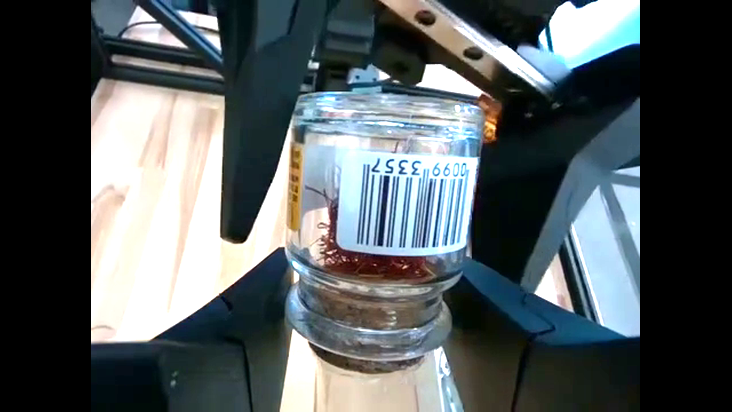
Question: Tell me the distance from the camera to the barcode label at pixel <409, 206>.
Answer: 69 mm.

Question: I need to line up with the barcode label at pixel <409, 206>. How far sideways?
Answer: 4 mm right.

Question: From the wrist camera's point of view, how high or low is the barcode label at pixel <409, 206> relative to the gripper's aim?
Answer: 31 mm up.

